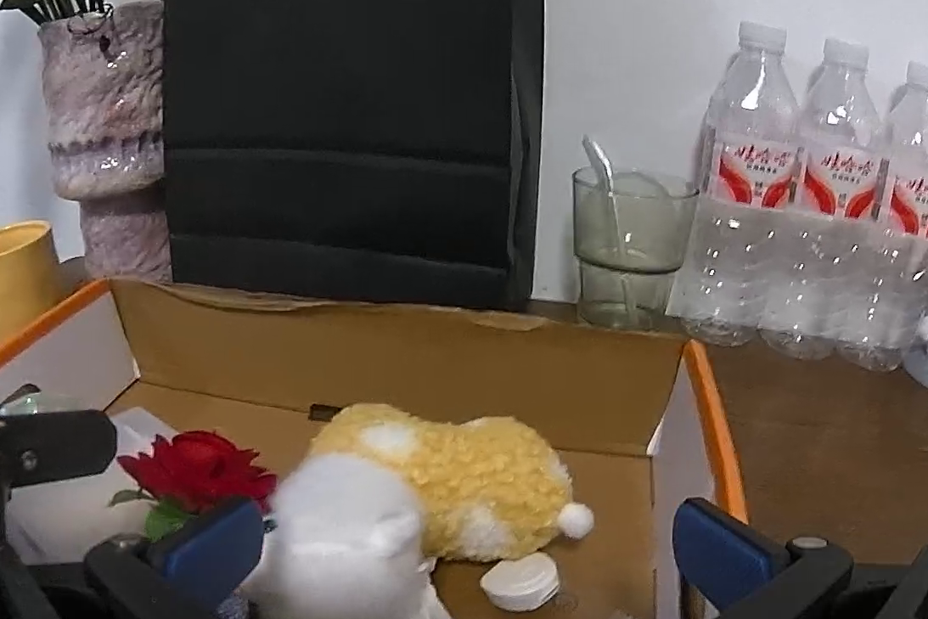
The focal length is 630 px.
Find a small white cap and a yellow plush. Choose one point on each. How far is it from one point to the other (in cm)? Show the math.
Small white cap: pixel (522, 585), depth ~ 22.9 cm
Yellow plush: pixel (494, 492), depth ~ 22.4 cm
Offset across the image ~ 4.0 cm
Depth offset = 22.9 - 22.4 = 0.5 cm
Distance = sqrt(offset across the image**2 + depth offset**2) = sqrt(4.0**2 + 0.5**2) = 4.0 cm
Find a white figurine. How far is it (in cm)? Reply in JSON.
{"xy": [343, 577], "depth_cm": 16.6}
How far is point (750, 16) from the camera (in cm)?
36.8
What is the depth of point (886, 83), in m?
0.356
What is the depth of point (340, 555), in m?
0.168
